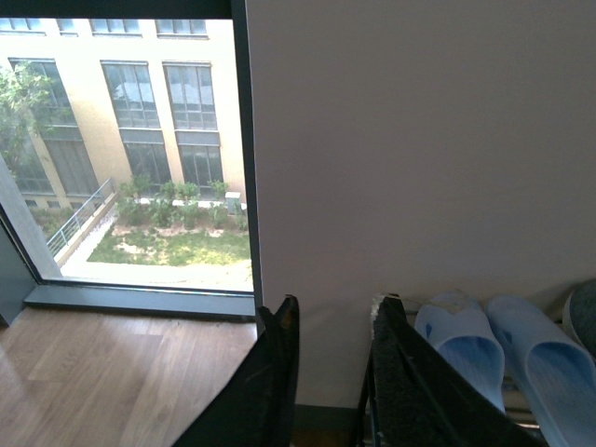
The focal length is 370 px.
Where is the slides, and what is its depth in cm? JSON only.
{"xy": [529, 340], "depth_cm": 45.9}
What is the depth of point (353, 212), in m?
0.49
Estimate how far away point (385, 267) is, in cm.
53.3
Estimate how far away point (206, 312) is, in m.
1.16
